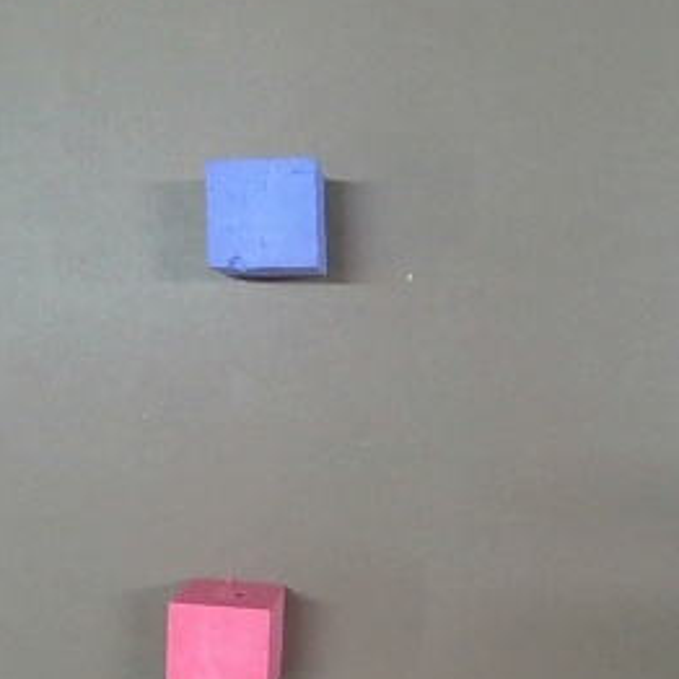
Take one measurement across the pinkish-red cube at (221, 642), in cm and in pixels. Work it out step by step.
Physical size ~ 6.6 cm
Endpoints: (167, 640), (280, 646)
Apparent size = sqrt((280 - 167)**2 + (646 - 640)**2) = 113 px
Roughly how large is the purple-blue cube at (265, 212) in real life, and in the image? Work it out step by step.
Physical size ~ 6.3 cm
Endpoints: (265, 159), (265, 276)
Apparent size = 276 - 159 = 117 px
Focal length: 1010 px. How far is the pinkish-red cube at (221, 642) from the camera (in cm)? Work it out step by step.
Distance from the camera = focal length * physical size / apparent size = 1010 * 6.6 / 113 = 59.0 cm
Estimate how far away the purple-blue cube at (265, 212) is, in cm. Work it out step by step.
Distance from the camera = focal length * physical size / apparent size = 1010 * 6.3 / 117 = 54.4 cm
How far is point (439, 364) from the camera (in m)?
0.616
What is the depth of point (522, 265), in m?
0.607
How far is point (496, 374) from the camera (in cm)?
61.5
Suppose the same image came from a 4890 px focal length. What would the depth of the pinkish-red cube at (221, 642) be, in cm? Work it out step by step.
Distance from the camera = focal length * physical size / apparent size = 4890 * 6.6 / 113 = 285.6 cm
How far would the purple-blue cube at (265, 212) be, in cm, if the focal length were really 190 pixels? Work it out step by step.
Distance from the camera = focal length * physical size / apparent size = 190 * 6.3 / 117 = 10.2 cm
